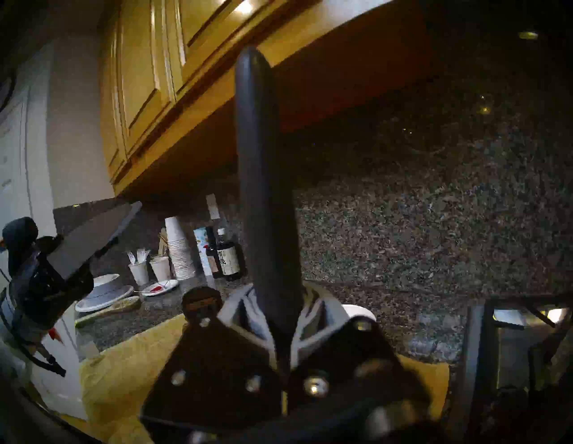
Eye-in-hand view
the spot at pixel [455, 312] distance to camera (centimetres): 37
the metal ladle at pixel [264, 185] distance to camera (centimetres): 8
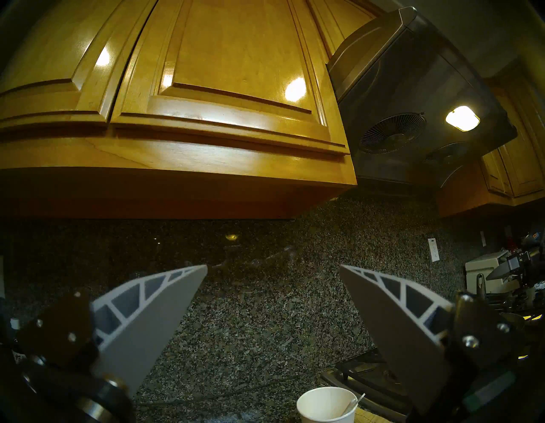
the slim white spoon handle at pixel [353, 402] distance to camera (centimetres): 24
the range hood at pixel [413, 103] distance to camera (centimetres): 48
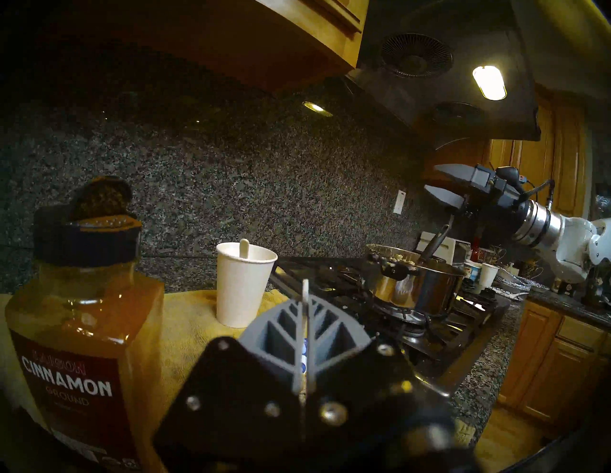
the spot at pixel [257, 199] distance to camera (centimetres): 64
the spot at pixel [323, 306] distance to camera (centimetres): 11
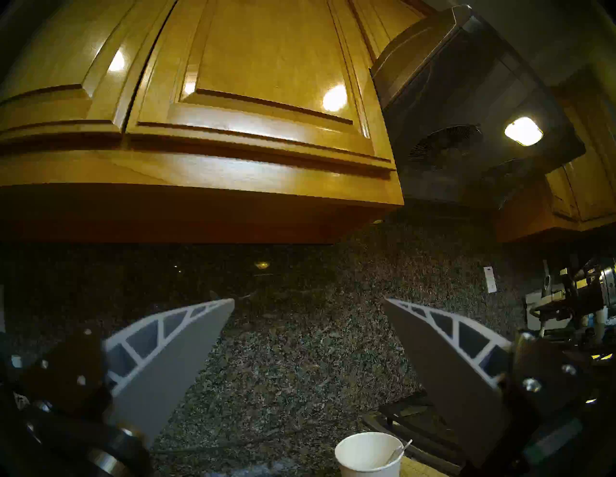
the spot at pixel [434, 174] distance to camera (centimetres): 71
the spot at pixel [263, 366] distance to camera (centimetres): 51
